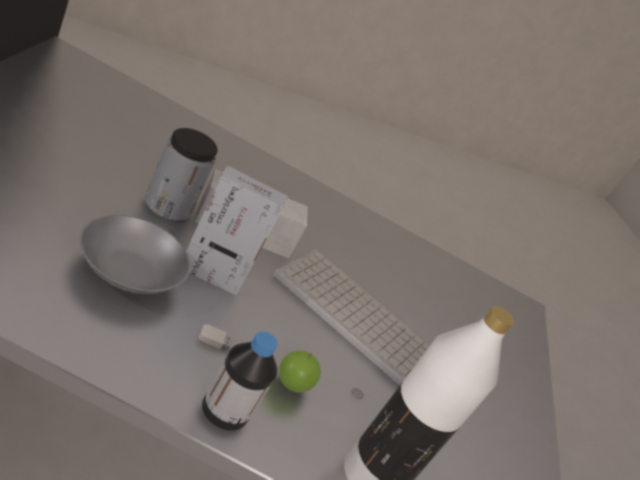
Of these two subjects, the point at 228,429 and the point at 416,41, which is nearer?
the point at 228,429

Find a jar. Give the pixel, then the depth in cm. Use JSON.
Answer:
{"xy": [181, 174], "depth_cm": 118.7}

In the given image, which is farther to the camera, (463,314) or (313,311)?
(463,314)

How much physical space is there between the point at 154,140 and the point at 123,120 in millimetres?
71

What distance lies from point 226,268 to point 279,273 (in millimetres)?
126

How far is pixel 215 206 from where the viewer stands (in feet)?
3.586

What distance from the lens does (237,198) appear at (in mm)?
1081

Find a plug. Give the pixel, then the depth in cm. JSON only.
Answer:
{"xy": [215, 337], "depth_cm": 105.9}

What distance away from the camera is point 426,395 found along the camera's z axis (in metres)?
0.880

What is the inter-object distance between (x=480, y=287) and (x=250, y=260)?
608 millimetres

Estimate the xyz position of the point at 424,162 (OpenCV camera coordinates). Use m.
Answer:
(0.504, -0.373, 3.610)

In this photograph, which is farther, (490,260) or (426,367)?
(490,260)

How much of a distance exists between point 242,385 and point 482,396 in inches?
11.24

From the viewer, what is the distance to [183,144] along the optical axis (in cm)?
117.4

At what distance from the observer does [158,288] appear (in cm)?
108.3

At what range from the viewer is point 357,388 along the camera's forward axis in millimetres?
1127

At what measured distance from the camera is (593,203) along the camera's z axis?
4.272 meters

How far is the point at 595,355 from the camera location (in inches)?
113.91

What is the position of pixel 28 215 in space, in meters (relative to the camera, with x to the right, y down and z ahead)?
(-0.426, -0.036, 1.096)
